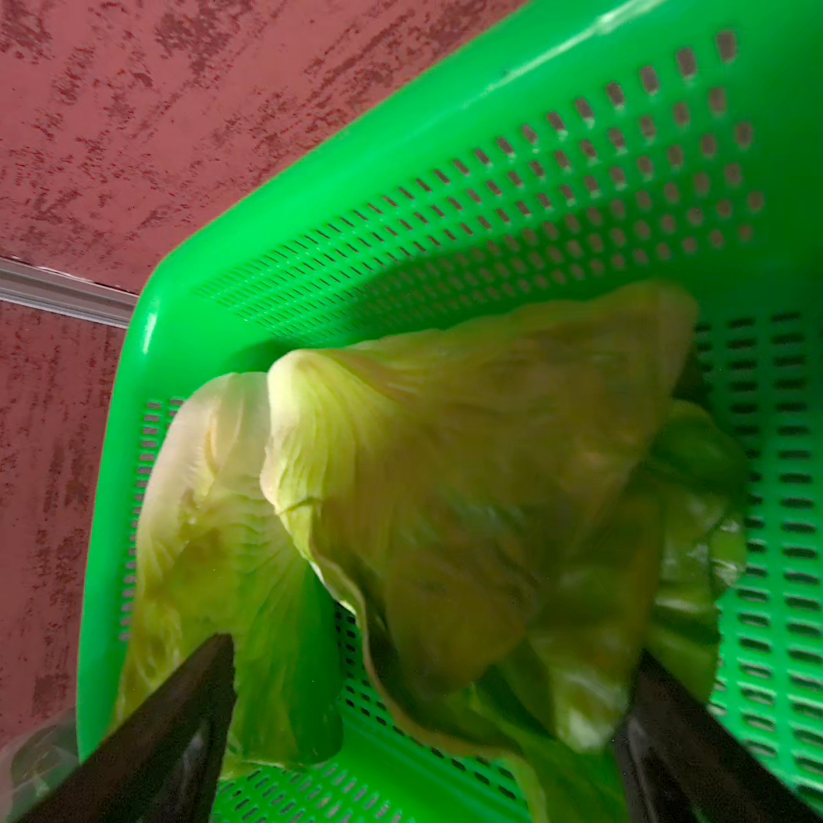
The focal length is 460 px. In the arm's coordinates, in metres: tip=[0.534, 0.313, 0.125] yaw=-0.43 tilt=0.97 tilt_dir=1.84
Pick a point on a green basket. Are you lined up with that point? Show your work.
Green basket: at (812, 158)
Where the gripper would land if lowered straight down: (601, 601)
Offset right in the image: about 0.075 m
Offset up in the image: about 0.106 m
Image right, in the arm's axes = (cos(yaw), sin(yaw)) = (cos(-0.43), sin(-0.43)) = (0.909, -0.417)
Image up, in the arm's axes = (-sin(yaw), cos(yaw)) = (0.417, 0.909)
Move = offset right * image right + offset up * image up = 0.075 * (0.909, -0.417) + 0.106 * (0.417, 0.909) = (0.112, 0.065) m
Target = tip + move = (0.534, 0.313) + (0.112, 0.065) = (0.646, 0.378) m
Length of the move = sqrt(0.112^2 + 0.065^2) = 0.129 m
Lined up (within 0.02 m)? 0.129 >= 0.02, so no
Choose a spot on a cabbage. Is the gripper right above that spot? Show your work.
Cabbage: at (222, 570)
Where the gripper would land if lowered straight down: (601, 601)
Offset right in the image: about -0.120 m
Offset up in the image: about 0.007 m
Image right, in the arm's axes = (cos(yaw), sin(yaw)) = (cos(-0.43), sin(-0.43)) = (0.909, -0.417)
Image up, in the arm's axes = (-sin(yaw), cos(yaw)) = (0.417, 0.909)
Move = offset right * image right + offset up * image up = -0.120 * (0.909, -0.417) + 0.007 * (0.417, 0.909) = (-0.106, 0.056) m
Target = tip + move = (0.534, 0.313) + (-0.106, 0.056) = (0.428, 0.369) m
Length of the move = sqrt((-0.106)^2 + 0.056^2) = 0.120 m
Lined up (within 0.02 m)? 0.120 >= 0.02, so no
